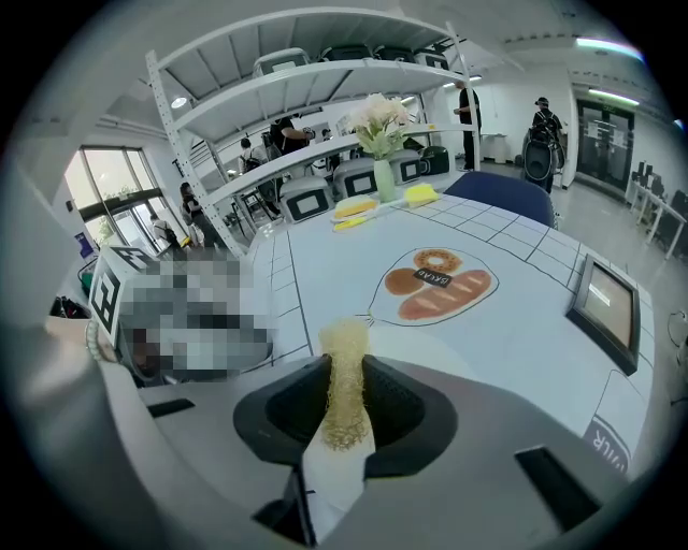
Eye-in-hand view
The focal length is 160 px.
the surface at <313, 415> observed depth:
0.077 metres
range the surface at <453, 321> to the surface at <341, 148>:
0.980 metres
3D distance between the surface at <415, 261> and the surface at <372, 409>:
0.201 metres
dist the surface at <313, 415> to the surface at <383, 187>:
0.522 metres
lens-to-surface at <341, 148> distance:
0.756 metres
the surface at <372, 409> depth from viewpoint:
0.084 metres
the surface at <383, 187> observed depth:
0.443 metres
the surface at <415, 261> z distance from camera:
0.231 metres
